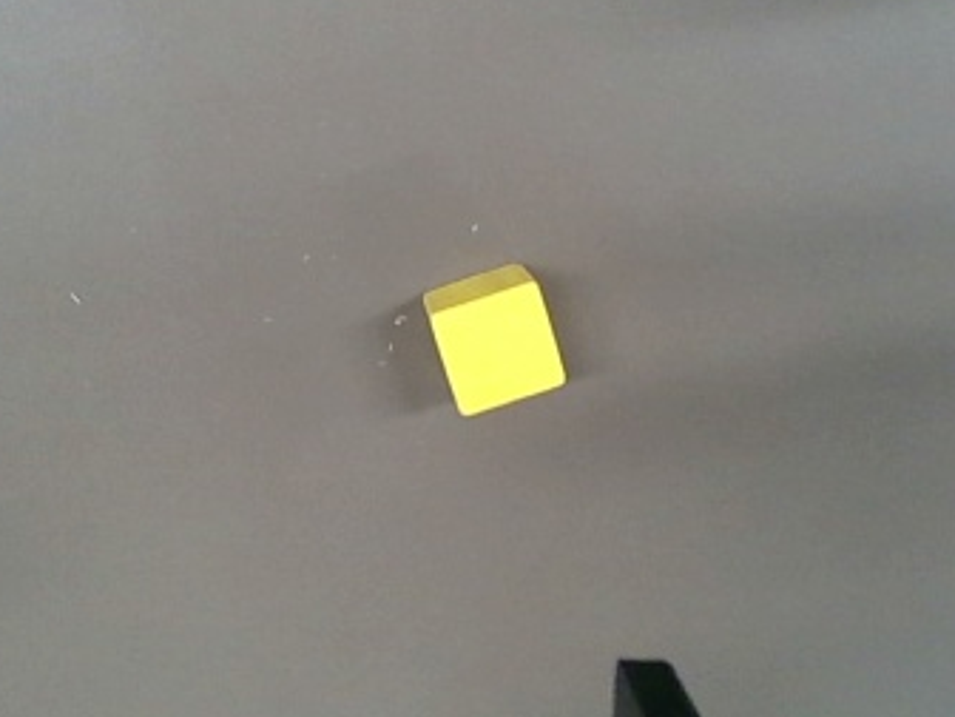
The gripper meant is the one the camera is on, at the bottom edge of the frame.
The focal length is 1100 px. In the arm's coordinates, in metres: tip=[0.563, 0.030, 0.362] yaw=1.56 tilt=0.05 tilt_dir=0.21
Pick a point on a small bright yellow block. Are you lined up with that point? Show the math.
Small bright yellow block: pixel (495, 340)
Going straight down, the gripper lands at: (334, 285)
Gap right in the picture ≈ 0.070 m
Gap up in the picture ≈ -0.016 m
Picture right, in the arm's axes = (cos(yaw), sin(yaw)) = (cos(1.56), sin(1.56)) = (0.011, 1.000)
Picture up, in the arm's axes = (-sin(yaw), cos(yaw)) = (-1.000, 0.011)
Move = gap right * picture right + gap up * picture up = 0.070 * (0.011, 1.000) + (-0.016) * (-1.000, 0.011) = (0.017, 0.070) m
Target = tip + move = (0.563, 0.030) + (0.017, 0.070) = (0.580, 0.100) m
Length of the move = sqrt(0.017^2 + 0.070^2) = 0.072 m
Lined up (within 0.02 m)? 0.072 >= 0.02, so no
